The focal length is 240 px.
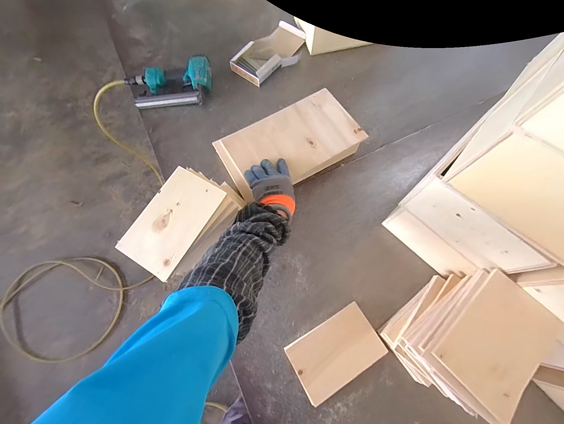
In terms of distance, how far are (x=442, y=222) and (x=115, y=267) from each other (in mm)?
1569

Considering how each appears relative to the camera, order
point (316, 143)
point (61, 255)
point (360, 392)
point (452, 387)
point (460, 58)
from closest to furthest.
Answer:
point (452, 387) < point (360, 392) < point (316, 143) < point (460, 58) < point (61, 255)

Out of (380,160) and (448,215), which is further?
(380,160)

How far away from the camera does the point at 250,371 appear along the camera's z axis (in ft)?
1.685

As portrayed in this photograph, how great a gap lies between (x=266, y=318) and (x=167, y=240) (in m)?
0.280

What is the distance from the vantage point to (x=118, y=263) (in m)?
1.365

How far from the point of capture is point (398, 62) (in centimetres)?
83.7

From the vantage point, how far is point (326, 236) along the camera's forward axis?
1.968ft

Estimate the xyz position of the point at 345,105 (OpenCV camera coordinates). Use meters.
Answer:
(0.200, -0.336, 0.753)

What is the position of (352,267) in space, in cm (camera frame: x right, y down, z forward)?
(17.0, 13.4, 57.2)

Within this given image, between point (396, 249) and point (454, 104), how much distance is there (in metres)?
0.528

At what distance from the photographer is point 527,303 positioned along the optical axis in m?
0.373

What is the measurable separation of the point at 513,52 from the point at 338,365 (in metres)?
1.080

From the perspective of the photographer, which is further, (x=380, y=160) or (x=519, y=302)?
(x=380, y=160)

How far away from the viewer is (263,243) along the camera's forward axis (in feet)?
1.253

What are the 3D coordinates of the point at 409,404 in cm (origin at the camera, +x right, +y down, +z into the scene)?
(25.6, 38.6, 48.0)

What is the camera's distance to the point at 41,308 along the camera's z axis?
125.4 cm

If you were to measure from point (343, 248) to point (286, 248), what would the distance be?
14.1 centimetres

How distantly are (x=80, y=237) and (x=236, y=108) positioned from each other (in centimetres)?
137.8

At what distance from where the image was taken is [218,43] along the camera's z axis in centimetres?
86.4

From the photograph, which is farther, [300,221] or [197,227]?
[300,221]

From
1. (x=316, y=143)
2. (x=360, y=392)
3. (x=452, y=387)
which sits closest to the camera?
(x=452, y=387)

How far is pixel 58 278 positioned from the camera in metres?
1.304
